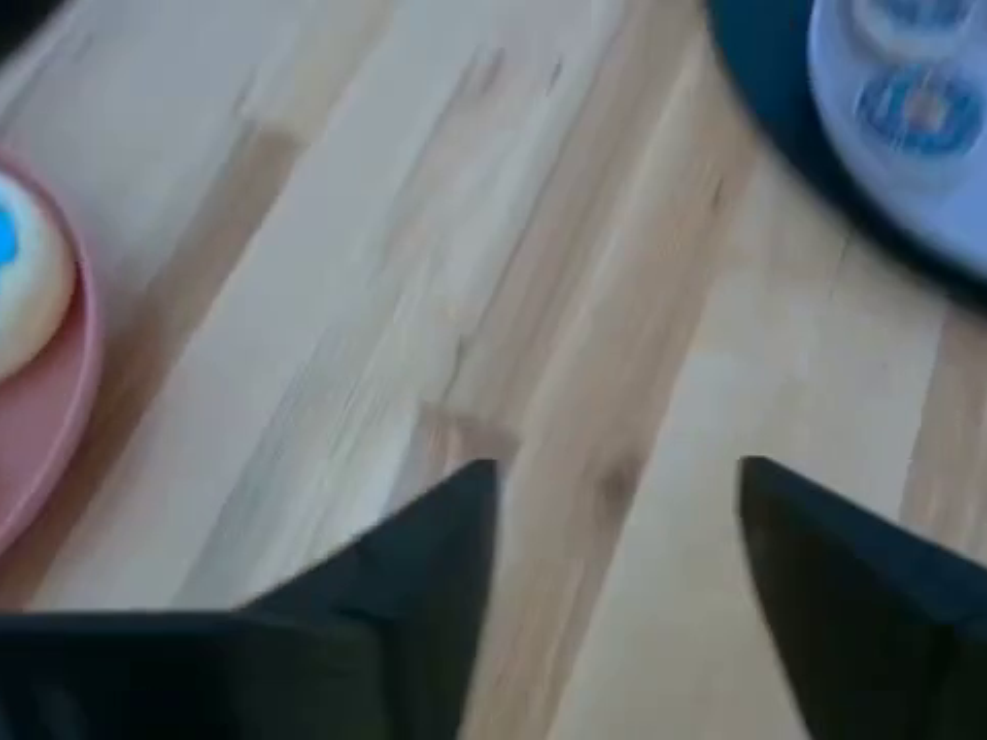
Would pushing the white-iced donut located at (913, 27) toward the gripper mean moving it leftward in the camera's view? yes
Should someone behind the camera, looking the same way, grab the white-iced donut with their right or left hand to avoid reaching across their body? right
